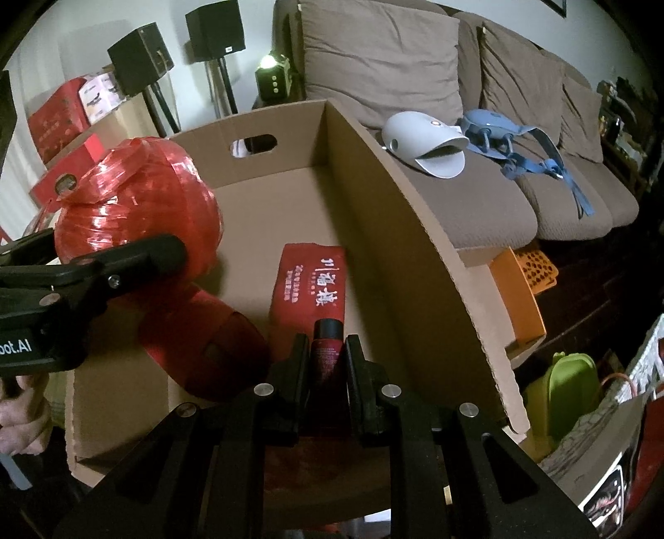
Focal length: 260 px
Prompt: Which is farther from the spot the photo was taken from, the spot at pixel (426,150) or the spot at pixel (295,273)?
Response: the spot at pixel (426,150)

Prompt: If I'm looking through this camera, how far away is the spot at pixel (326,329) (cm)?
Response: ~12.2 centimetres

Prompt: Please tell me the depth of the spot at pixel (377,294) as seen from the camera. In cm, please.
Response: ~23.4 centimetres

Prompt: In terms of distance from the camera, does the spot at pixel (248,349) exceed the spot at pixel (239,303)? Answer yes or no.
Response: no

Prompt: Tell me the distance between the camera and the spot at pixel (368,369). In cm, please.
Response: ~9.5 centimetres

